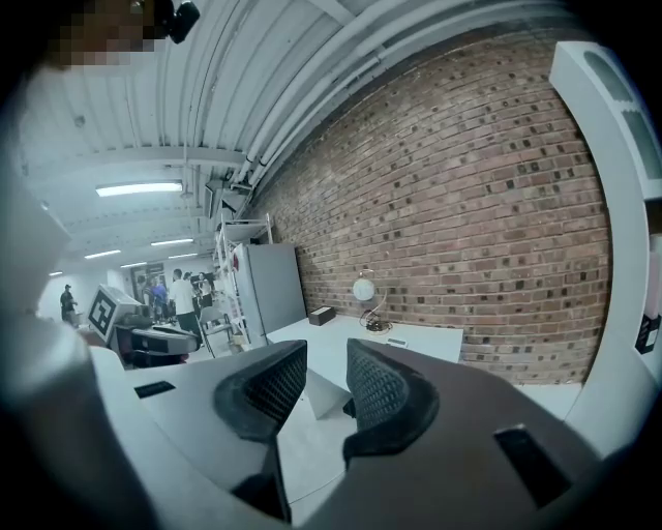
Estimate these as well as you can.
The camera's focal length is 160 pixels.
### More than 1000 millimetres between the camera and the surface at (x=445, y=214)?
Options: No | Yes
No

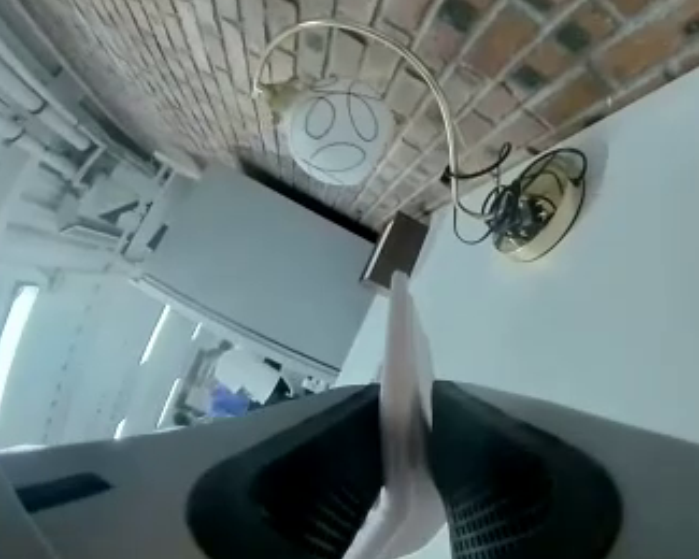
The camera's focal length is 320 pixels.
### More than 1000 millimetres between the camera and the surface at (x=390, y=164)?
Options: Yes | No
No

